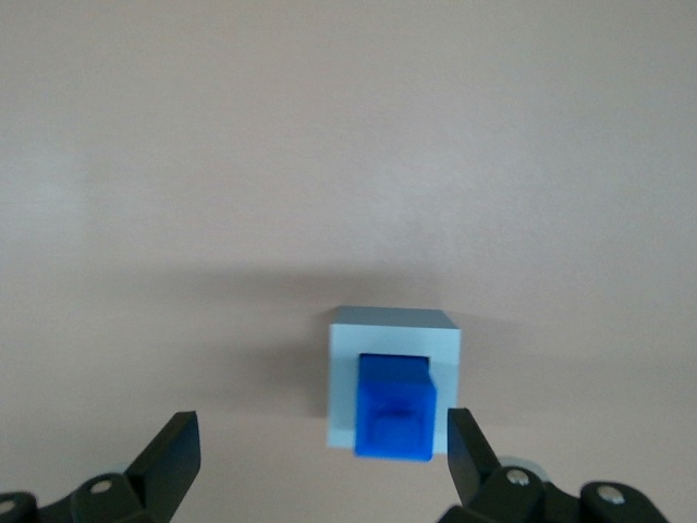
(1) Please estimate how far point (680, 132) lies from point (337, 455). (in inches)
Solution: 16.3
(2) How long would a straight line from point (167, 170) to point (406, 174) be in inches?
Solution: 8.4
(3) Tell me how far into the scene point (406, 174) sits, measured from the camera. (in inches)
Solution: 14.4
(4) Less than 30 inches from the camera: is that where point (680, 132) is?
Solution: yes
